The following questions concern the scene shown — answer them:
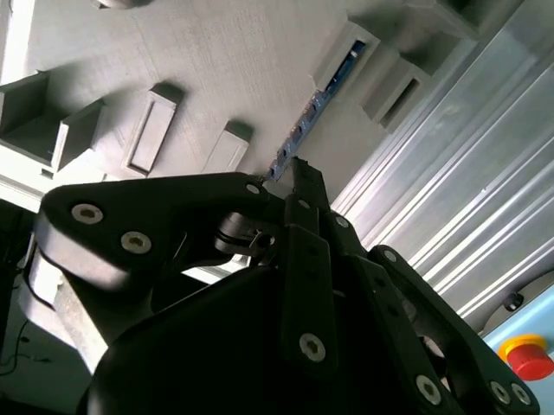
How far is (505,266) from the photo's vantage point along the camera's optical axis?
0.915ft

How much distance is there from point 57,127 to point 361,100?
0.610ft

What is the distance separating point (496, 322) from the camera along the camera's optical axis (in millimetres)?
284

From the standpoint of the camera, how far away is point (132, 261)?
71mm

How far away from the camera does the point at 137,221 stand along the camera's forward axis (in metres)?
0.081

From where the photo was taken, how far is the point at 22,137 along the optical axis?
190 mm

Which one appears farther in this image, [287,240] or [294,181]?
[294,181]

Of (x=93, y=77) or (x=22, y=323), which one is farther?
(x=22, y=323)

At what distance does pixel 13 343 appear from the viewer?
1552 millimetres

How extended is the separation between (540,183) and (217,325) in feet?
0.860

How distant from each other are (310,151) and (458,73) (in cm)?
9.8

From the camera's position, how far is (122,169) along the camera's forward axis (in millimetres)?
233

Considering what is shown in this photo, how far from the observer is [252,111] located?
20.9 centimetres

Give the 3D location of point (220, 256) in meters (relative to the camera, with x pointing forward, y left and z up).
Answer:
(0.113, 0.018, -0.017)

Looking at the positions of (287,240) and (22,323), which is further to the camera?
(22,323)

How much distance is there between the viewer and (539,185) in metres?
0.238

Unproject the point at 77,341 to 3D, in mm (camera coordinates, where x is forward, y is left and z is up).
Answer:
(72, 42, -29)

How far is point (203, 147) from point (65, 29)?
97mm

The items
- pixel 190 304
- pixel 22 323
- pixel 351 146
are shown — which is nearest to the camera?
pixel 190 304

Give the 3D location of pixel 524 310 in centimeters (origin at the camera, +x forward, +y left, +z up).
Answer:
(26.2, -19.2, -8.2)

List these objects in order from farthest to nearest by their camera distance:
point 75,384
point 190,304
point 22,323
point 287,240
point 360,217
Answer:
point 75,384 → point 22,323 → point 360,217 → point 287,240 → point 190,304

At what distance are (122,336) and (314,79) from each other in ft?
0.550
